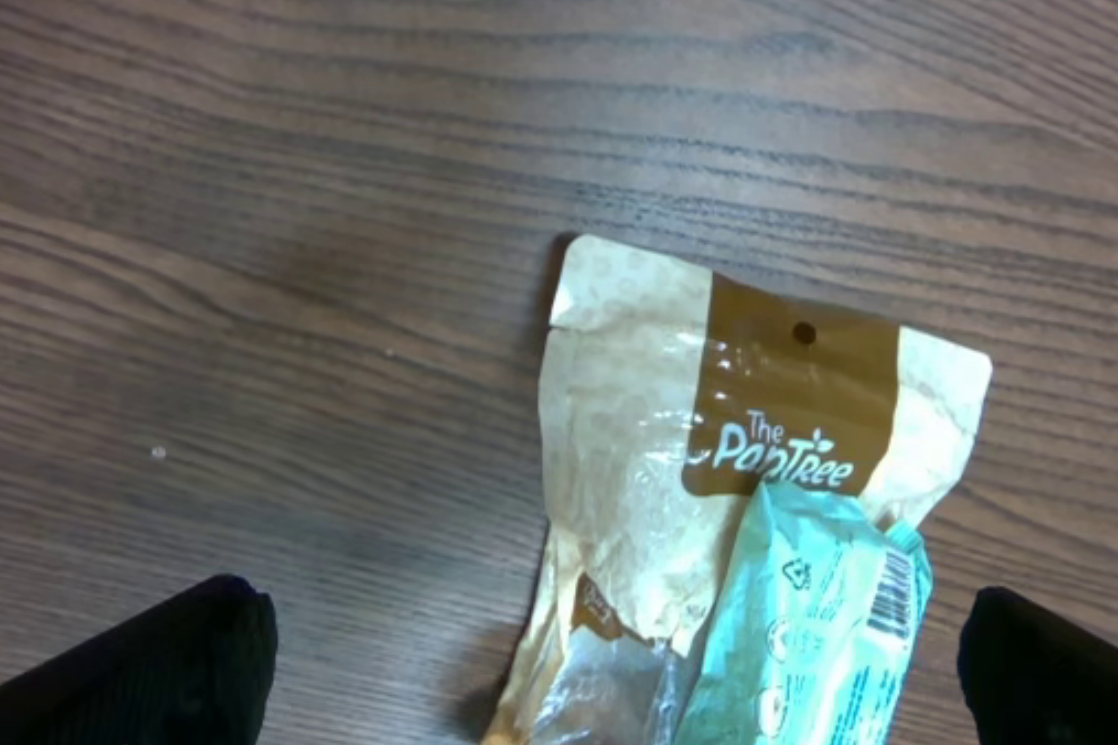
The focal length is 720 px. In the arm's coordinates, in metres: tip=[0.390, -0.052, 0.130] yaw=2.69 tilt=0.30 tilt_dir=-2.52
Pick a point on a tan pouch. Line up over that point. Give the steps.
Tan pouch: pixel (719, 384)
Going straight down, the gripper lands at: (551, 413)
Offset right in the image ≈ 0.046 m
Offset up in the image ≈ 0.008 m
Image right, in the arm's axes = (cos(yaw), sin(yaw)) = (cos(2.69), sin(2.69)) = (-0.900, 0.436)
Image up, in the arm's axes = (-sin(yaw), cos(yaw)) = (-0.436, -0.900)
Move = offset right · image right + offset up · image up = 0.046 · (-0.900, 0.436) + 0.008 · (-0.436, -0.900) = (-0.045, 0.013) m
Target = tip + move = (0.390, -0.052) + (-0.045, 0.013) = (0.345, -0.039) m
Distance to move = √((-0.045)² + 0.013²) = 0.047 m
Lined up before moving (within 0.02 m)? 0.047 ≥ 0.02, so no
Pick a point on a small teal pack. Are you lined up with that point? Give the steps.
Small teal pack: pixel (817, 618)
Going straight down, the gripper lands at: (551, 413)
Offset right in the image ≈ 0.072 m
Offset up in the image ≈ -0.056 m
Image right, in the arm's axes = (cos(yaw), sin(yaw)) = (cos(2.69), sin(2.69)) = (-0.900, 0.436)
Image up, in the arm's axes = (-sin(yaw), cos(yaw)) = (-0.436, -0.900)
Move = offset right · image right + offset up · image up = 0.072 · (-0.900, 0.436) + (-0.056) · (-0.436, -0.900) = (-0.040, 0.082) m
Target = tip + move = (0.390, -0.052) + (-0.040, 0.082) = (0.350, 0.030) m
Distance to move = √((-0.040)² + 0.082²) = 0.091 m
Lined up (within 0.02 m)? 0.091 ≥ 0.02, so no
